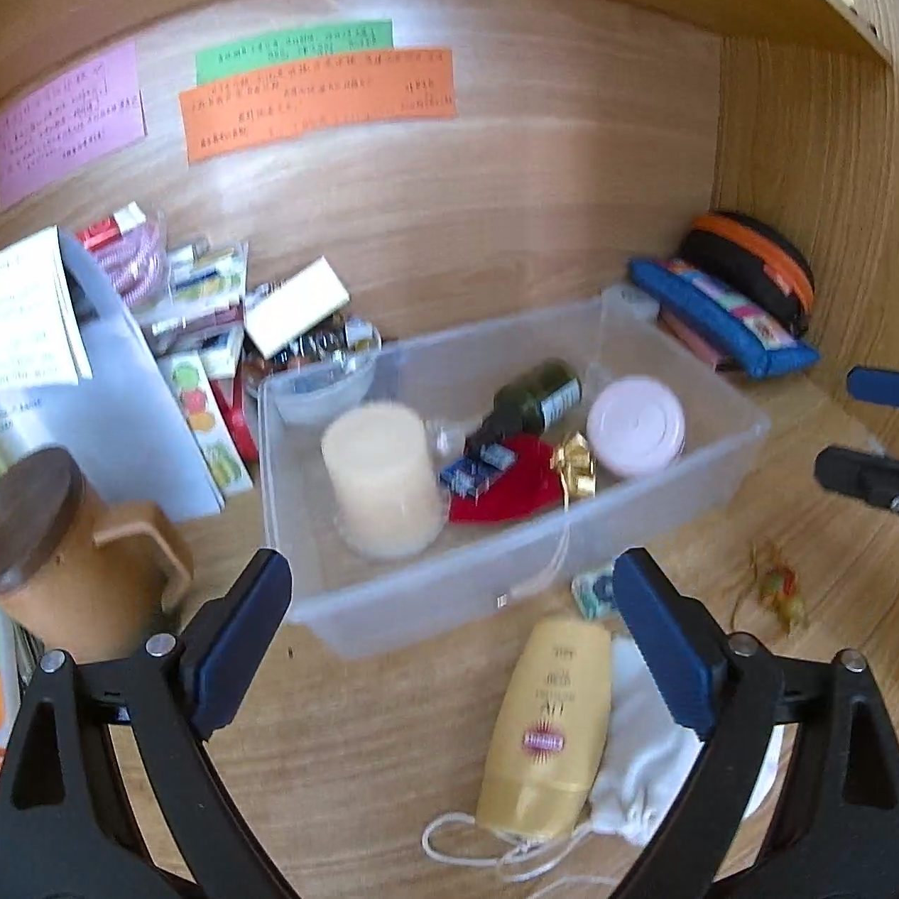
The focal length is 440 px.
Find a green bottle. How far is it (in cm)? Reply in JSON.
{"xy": [530, 403], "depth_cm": 27.2}
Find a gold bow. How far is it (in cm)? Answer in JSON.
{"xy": [573, 461], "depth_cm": 24.2}
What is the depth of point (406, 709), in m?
0.18
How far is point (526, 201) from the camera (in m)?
0.35
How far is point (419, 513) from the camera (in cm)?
22.1
